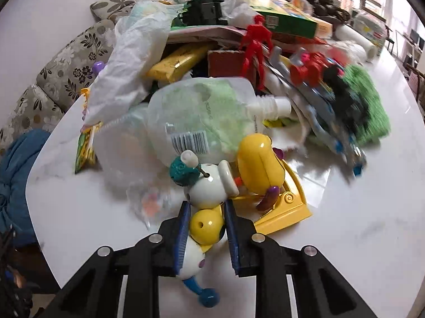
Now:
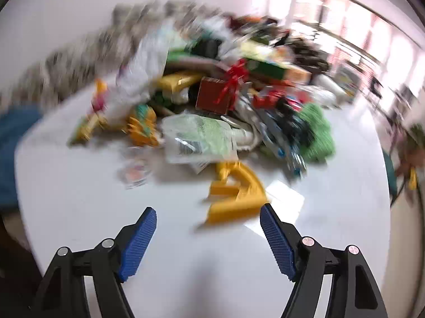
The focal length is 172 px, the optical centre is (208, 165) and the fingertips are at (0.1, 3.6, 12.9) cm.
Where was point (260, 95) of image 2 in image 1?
[295, 62]
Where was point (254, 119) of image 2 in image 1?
[296, 101]
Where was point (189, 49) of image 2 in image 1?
[180, 18]
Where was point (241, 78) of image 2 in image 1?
[264, 42]
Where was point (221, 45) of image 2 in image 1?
[222, 4]
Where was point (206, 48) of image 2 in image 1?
[202, 13]
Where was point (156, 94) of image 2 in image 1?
[152, 87]
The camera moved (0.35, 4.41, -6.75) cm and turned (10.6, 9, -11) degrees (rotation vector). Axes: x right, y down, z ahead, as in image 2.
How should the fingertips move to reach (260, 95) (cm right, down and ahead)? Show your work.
Match in image 1: (295, 62)
Lens distortion: too large to triangulate
Estimated depth ≈ 21.8 cm
Right of the camera ≈ 7.4 cm
Down from the camera ≈ -9.9 cm
Offset = (right, down, depth) - fingertips = (7.4, -9.9, 21.8) - (0.1, 3.6, 12.9) = (7.3, -13.5, 8.9) cm
Between the fingers? no
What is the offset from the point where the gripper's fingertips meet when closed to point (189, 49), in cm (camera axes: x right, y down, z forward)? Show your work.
Match in image 1: (180, 18)
Lens distortion: too large to triangulate
Estimated depth ≈ 24.2 cm
Right of the camera ≈ -3.2 cm
Down from the camera ≈ -19.8 cm
Offset = (right, down, depth) - fingertips = (-3.2, -19.8, 24.2) - (0.1, 3.6, 12.9) = (-3.3, -23.4, 11.3) cm
Between the fingers? no
